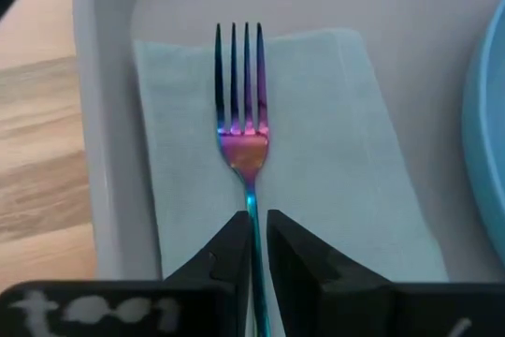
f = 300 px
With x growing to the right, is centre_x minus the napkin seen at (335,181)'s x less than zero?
yes
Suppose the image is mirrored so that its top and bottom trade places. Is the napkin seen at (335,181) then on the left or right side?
right
